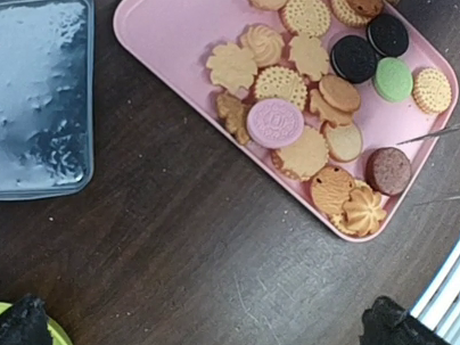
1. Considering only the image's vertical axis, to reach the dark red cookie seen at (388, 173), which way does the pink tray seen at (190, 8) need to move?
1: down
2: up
1
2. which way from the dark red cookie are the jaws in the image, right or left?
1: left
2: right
1
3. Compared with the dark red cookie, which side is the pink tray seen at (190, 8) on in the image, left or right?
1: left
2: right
1
